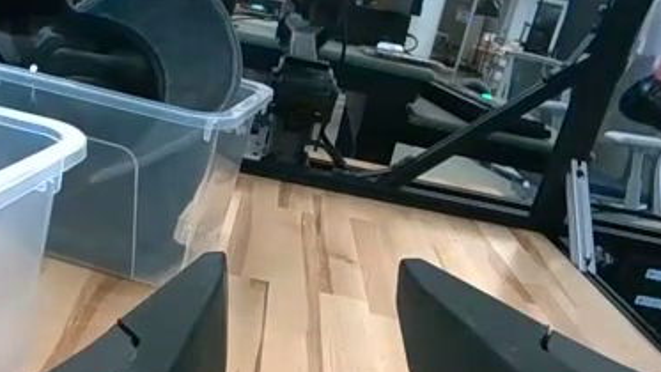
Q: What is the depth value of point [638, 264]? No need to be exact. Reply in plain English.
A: Roughly 84 cm.
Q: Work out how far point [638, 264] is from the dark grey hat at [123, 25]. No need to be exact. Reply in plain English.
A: Around 75 cm.
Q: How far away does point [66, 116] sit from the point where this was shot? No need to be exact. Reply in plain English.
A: 38 cm or so.
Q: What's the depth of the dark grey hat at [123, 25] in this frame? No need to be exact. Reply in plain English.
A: Close to 43 cm.
